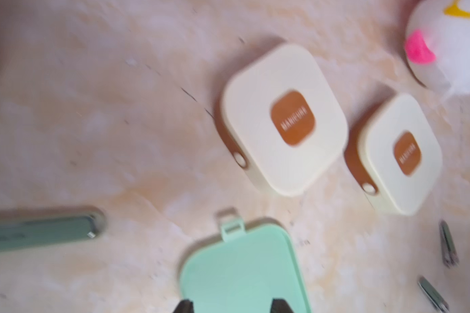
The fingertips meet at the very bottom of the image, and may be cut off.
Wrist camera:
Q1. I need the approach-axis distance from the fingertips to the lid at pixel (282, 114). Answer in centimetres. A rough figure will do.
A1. Roughly 13 centimetres

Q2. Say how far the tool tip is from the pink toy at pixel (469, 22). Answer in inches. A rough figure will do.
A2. Roughly 13 inches

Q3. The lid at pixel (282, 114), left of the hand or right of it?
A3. Right

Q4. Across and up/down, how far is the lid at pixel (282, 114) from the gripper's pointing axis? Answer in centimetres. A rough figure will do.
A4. Right by 4 centimetres, up by 5 centimetres

